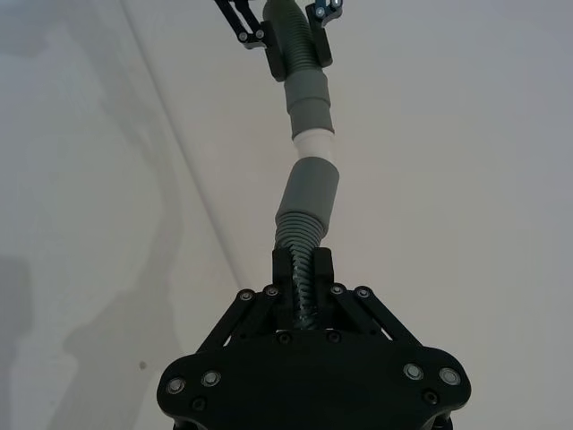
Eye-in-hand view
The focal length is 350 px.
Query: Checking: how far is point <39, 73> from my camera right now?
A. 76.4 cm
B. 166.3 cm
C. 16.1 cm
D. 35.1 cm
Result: D
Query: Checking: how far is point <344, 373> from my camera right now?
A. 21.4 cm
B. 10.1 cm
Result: B
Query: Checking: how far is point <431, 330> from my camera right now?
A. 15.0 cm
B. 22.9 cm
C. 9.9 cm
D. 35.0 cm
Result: D
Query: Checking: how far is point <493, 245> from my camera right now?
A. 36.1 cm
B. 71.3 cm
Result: A
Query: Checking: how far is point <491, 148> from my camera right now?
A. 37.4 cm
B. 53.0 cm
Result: A
